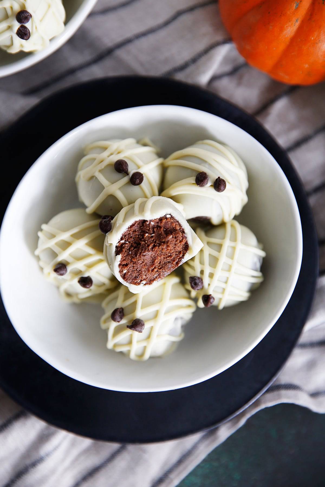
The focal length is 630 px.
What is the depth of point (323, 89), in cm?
28.7
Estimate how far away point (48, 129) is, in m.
0.259
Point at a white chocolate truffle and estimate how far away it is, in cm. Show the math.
Pixel: (148, 242)
Edge pixels: (113, 274), (182, 211)
Size in the image = √((182 − 113)² + (274 − 211)²) = 93 px
Physical size ≈ 3.3 cm
Distance from the camera = focal length × physical size / size in the image = 630 × 3.3 / 93 = 22.4 cm
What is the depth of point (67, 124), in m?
0.260
